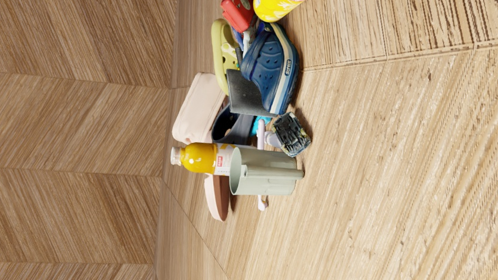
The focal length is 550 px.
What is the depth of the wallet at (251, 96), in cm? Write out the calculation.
Edges: (227, 68), (260, 116)
Actual size ≈ 11.7 cm
Apparent size = √((260 - 227)² + (116 - 68)²) = 58 px
Distance = focal length × actual size / apparent size = 550 × 11.7 / 58 = 110.9 cm
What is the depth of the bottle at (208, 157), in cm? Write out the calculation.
Edges: (170, 162), (255, 148)
Actual size ≈ 18.3 cm
Apparent size = √((255 - 170)² + (162 - 148)²) = 86 px
Distance = focal length × actual size / apparent size = 550 × 18.3 / 86 = 117.0 cm
